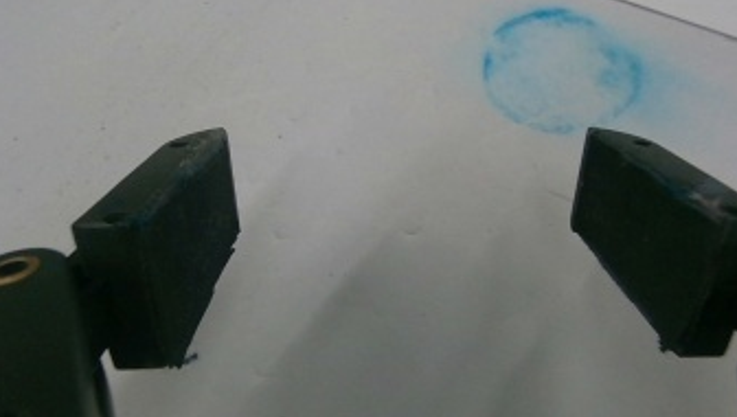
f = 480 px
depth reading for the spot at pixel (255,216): 137 millimetres
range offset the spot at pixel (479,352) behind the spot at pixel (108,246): 39 millimetres
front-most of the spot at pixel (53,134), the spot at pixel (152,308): The spot at pixel (152,308)
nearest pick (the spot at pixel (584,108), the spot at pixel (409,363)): The spot at pixel (409,363)
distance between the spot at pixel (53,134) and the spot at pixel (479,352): 158 millimetres
